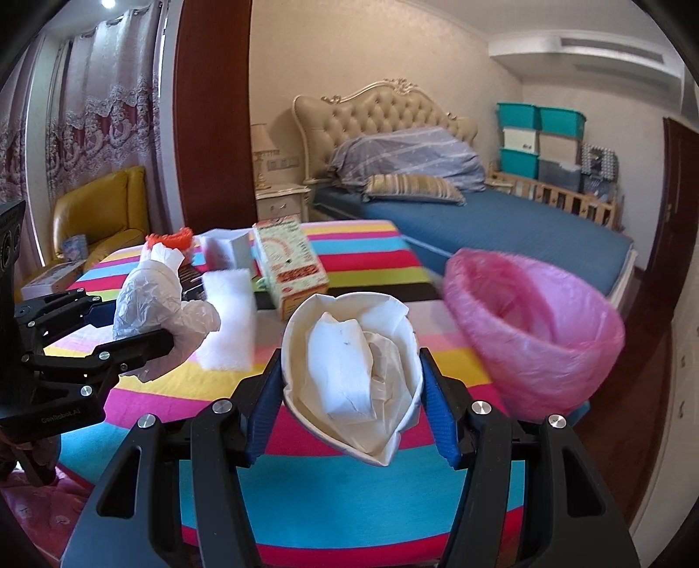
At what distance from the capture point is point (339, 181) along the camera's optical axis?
74.33 inches

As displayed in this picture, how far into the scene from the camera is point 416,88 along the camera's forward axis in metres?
2.024

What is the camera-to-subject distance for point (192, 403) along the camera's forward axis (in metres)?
0.180

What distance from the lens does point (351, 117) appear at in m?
1.893

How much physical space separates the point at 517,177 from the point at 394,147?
206.1 centimetres

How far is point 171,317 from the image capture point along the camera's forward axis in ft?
0.446

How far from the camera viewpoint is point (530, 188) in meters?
2.588

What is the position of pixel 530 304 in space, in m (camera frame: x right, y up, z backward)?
(0.281, -0.024, -0.358)

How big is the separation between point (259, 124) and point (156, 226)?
103.2 centimetres

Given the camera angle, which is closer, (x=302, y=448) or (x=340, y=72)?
(x=302, y=448)

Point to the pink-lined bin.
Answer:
(538, 332)

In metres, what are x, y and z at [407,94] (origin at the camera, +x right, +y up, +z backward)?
(0.520, 1.831, -2.008)

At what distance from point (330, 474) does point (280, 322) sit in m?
0.174

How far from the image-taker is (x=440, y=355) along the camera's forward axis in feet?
0.748

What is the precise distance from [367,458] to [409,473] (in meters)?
0.082

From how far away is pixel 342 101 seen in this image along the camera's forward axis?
6.028 feet

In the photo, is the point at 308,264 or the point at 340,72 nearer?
the point at 308,264
